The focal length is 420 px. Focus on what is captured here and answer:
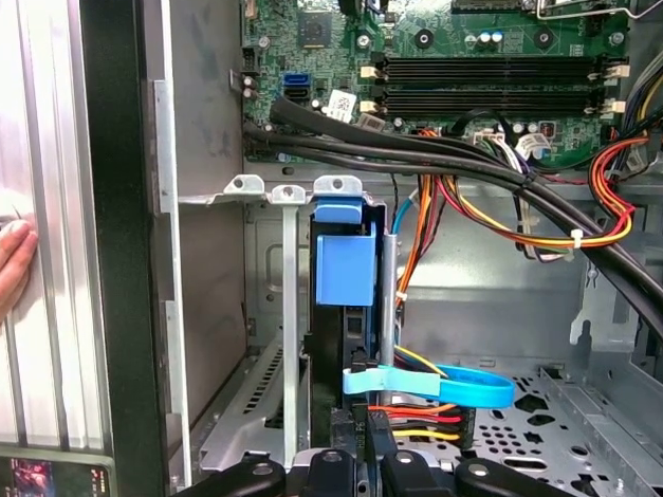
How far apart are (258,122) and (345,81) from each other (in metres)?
0.064

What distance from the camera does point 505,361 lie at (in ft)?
1.029

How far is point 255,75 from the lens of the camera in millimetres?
280

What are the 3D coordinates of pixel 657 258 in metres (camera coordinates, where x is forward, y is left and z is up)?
(0.281, -0.223, -0.007)

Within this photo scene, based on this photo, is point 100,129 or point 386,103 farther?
point 386,103

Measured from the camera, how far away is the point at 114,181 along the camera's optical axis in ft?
0.459

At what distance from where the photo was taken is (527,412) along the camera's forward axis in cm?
25.7

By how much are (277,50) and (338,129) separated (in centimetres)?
10.2

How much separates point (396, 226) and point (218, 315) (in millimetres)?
120

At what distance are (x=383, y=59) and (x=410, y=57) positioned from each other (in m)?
0.021

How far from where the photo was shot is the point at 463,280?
12.14 inches

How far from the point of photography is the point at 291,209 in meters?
0.155

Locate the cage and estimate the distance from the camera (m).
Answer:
(286, 311), 0.163 m

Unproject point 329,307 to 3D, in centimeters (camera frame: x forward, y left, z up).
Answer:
(16.1, 0.1, -2.3)

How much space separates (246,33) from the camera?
0.907ft

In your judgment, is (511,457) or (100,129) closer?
(100,129)

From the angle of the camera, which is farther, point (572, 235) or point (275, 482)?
point (572, 235)

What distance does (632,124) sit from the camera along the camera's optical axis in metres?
0.254
